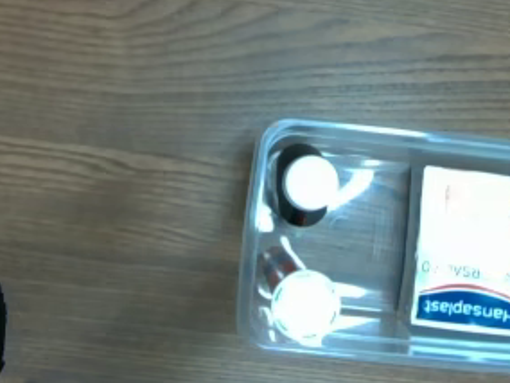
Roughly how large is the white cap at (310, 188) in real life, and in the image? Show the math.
Physical size ≈ 3.0 cm
Opposite edges: (310, 155), (310, 211)
Size in the image = 211 - 155 = 56 px
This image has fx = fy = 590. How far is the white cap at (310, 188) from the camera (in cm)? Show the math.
Depth = focal length × physical size / size in the image = 590 × 3.0 / 56 = 31.6 cm
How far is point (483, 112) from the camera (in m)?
0.460
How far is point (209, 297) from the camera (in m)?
0.416
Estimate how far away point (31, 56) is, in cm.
42.5
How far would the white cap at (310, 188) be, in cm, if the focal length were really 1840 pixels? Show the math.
Depth = focal length × physical size / size in the image = 1840 × 3.0 / 56 = 98.6 cm
